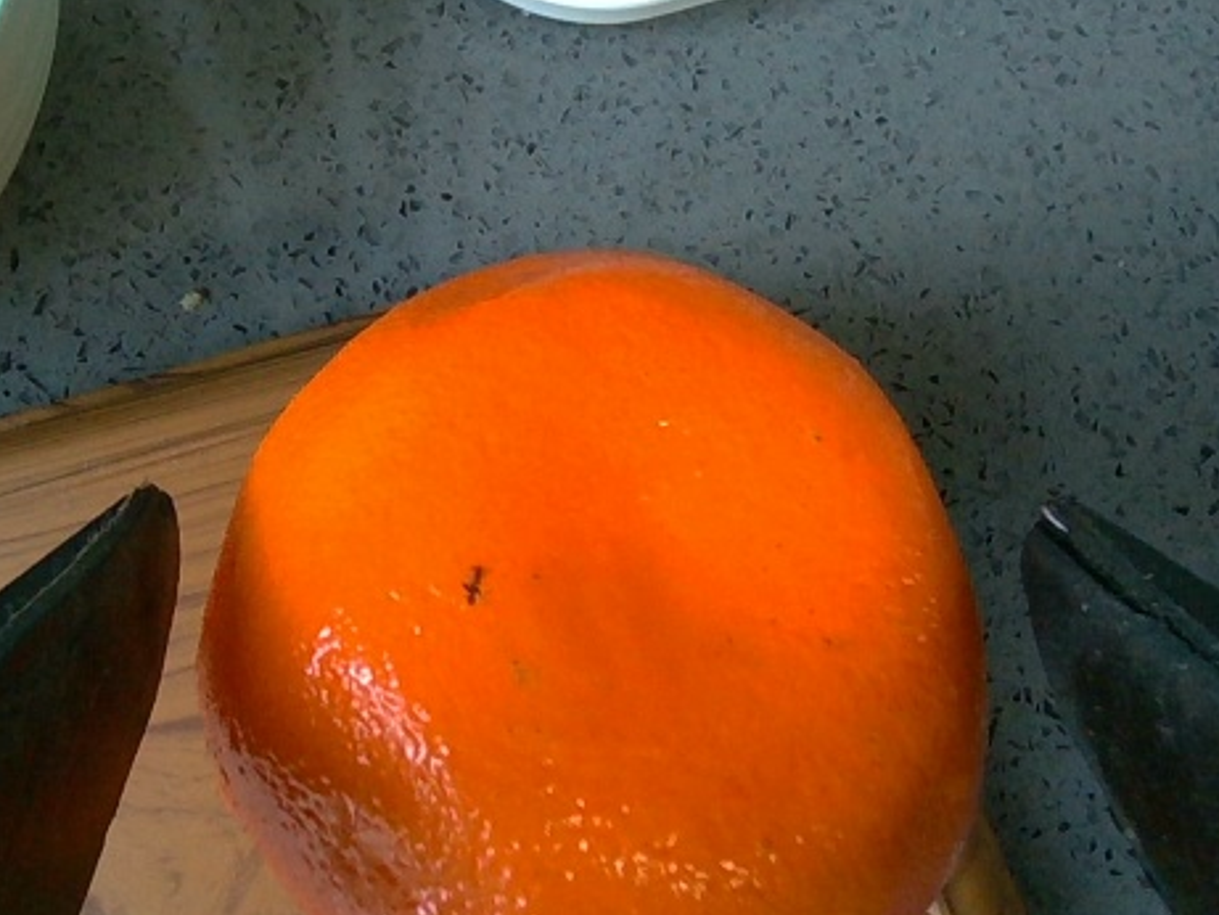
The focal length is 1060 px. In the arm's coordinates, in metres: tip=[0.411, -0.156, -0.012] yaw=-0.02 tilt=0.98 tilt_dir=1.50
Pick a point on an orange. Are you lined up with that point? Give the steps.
Orange: at (590, 580)
Where the gripper would land if it went straight down: (590, 525)
Offset right in the image ≈ -0.005 m
Offset up in the image ≈ -0.010 m
Image right, in the arm's axes = (cos(yaw), sin(yaw)) = (cos(-0.02), sin(-0.02)) = (1.000, -0.020)
Image up, in the arm's axes = (-sin(yaw), cos(yaw)) = (0.020, 1.000)
Move = offset right × image right + offset up × image up = -0.005 × (1.000, -0.020) + (-0.010) × (0.020, 1.000) = (-0.005, -0.010) m
Target = tip + move = (0.411, -0.156) + (-0.005, -0.010) = (0.406, -0.166) m
Distance to move = √((-0.005)² + (-0.010)²) = 0.011 m
Lined up (within 0.02 m)? 0.011 < 0.02, so yes
